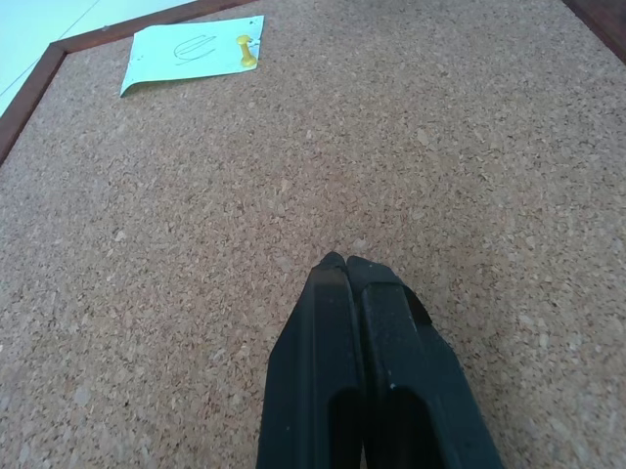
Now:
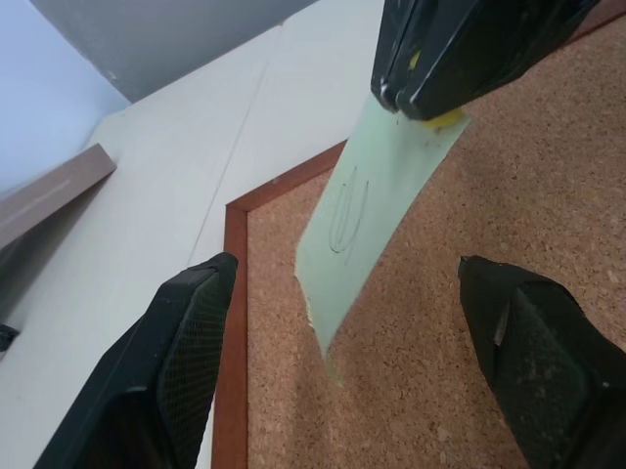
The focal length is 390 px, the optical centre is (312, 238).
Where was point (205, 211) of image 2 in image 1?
[37, 52]
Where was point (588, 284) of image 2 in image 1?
[287, 138]
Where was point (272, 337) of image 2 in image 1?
[29, 156]
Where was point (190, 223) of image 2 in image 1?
[17, 60]
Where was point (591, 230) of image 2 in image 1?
[315, 100]
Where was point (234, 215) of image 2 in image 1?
[53, 52]
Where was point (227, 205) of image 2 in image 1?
[51, 43]
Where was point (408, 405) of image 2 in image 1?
[106, 213]
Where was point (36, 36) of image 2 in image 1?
out of view
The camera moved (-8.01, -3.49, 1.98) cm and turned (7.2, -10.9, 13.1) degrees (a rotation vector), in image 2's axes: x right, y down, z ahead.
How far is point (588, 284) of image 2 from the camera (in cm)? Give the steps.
Match in image 1: (287, 138)
Lens distortion: small
Corrected for the turn = (287, 138) rotated by (-7.2, 10.9, -13.1) degrees = (345, 188)
Parallax in x = 345 - 588 = -243 px
Pixels from centre = 345 - 312 = 33 px
Depth = (focal length * move right - pixels from centre * move ahead) / parallax = (390 * (-8.01) - 33 * 1.98) / (-243) = (-3123.9 - 65.34) / (-243) = -3189.24 / (-243) = 13.1 cm
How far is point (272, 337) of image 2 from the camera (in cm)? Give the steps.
Match in image 1: (29, 156)
Lens distortion: small
Corrected for the turn = (29, 156) rotated by (-7.2, 10.9, -13.1) degrees = (127, 262)
Parallax in x = 127 - 272 = -145 px
Pixels from centre = 127 - 312 = -185 px
Depth = (focal length * move right - pixels from centre * move ahead) / parallax = (390 * (-8.01) - (-185) * 1.98) / (-145) = (-3123.9 - (-366.3)) / (-145) = -2757.6 / (-145) = 19.0 cm
